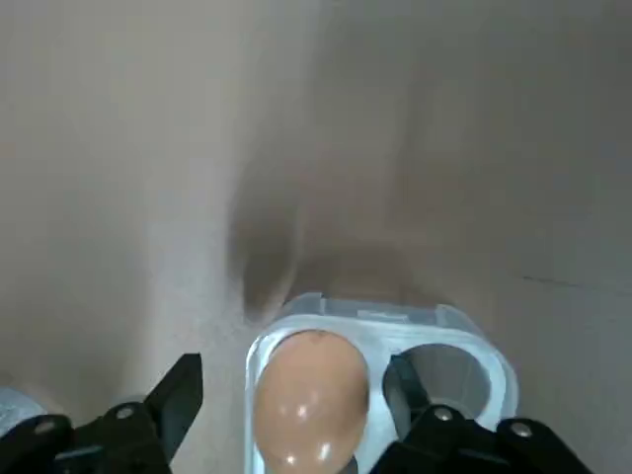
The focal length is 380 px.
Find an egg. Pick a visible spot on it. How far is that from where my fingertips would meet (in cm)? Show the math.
Where the fingertips would meet: pixel (297, 366), depth: about 15.6 cm
Egg: pixel (307, 405), depth: about 12.4 cm
Ahead = object depth - fingertip depth = 12.4 - 15.6 = -3.2 cm
Right of the fingertips: about 0.5 cm
Down from the fingertips: about 0.2 cm
Total distance = sqrt(ahead^2 + right^2 + down^2) = sqrt((-3.2)^2 + 0.5^2 + 0.2^2) = 3.2 cm
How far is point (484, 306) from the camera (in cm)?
17.0
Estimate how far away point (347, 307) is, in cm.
16.1
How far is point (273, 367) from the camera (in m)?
0.132
